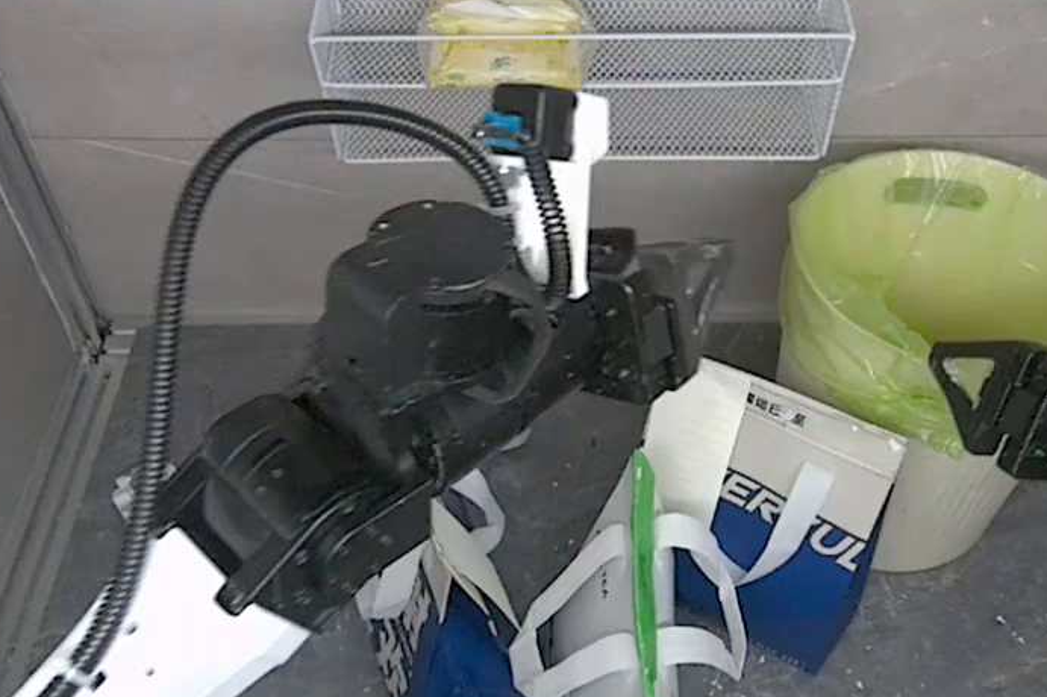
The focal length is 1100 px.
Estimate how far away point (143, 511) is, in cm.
41.2
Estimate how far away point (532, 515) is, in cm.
107.0
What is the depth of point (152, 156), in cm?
110.6
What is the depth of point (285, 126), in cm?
43.4
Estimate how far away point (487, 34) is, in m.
0.894
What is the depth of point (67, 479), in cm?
112.7
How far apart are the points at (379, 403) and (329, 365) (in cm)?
3.4
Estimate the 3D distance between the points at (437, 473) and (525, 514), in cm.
61.8
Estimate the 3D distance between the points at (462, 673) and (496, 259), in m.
0.535
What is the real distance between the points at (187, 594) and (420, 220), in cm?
16.6
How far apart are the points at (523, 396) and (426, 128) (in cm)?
12.0
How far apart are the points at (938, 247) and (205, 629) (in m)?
0.770
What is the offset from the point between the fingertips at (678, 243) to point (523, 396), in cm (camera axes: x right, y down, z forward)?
-7.8, 8.3, -10.5
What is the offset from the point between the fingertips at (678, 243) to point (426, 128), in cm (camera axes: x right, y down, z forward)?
-11.8, -2.8, -12.6
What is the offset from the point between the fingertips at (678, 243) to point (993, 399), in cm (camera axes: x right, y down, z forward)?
16.8, 8.3, 0.3
